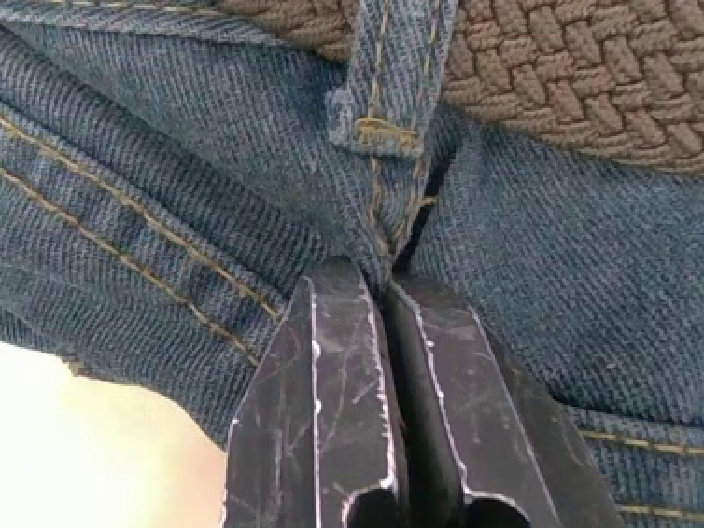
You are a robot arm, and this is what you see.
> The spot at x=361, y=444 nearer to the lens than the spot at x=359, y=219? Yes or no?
yes
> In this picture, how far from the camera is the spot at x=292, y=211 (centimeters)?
roughly 10.5 centimeters
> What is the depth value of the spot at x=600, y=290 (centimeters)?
roughly 10.0 centimeters
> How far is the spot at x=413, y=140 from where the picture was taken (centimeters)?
roughly 9.5 centimeters
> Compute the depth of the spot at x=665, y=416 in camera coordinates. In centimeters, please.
roughly 9.8 centimeters
